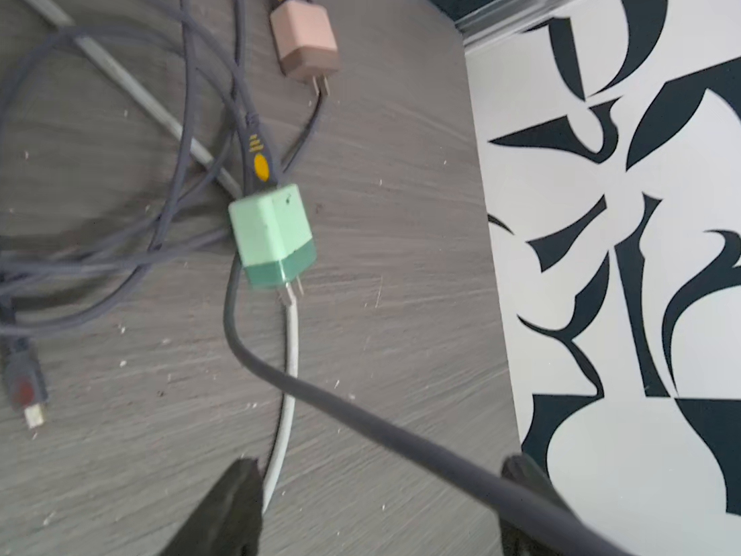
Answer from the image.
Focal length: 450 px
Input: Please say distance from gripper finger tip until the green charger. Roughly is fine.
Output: Distance is 165 mm.
